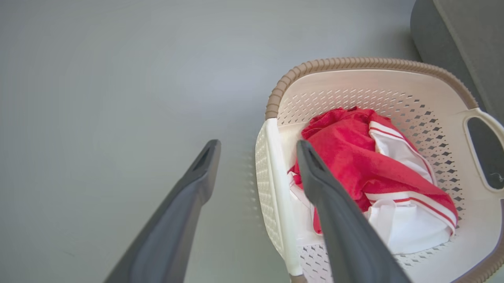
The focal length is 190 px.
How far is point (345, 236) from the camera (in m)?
0.060
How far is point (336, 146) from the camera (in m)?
0.214
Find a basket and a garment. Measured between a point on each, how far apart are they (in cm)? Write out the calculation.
Basket: at (408, 89), depth ≈ 23.3 cm
Garment: at (377, 164), depth ≈ 20.4 cm
Difference across the image ≈ 10.7 cm
Depth difference = 23.3 - 20.4 = 2.9 cm
Straight-line distance = sqrt(difference across the image^2 + depth difference^2) = sqrt(10.7^2 + 2.9^2) = 11.1 cm
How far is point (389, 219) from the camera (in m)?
0.191
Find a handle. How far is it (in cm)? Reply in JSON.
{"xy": [361, 260], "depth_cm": 5.3}
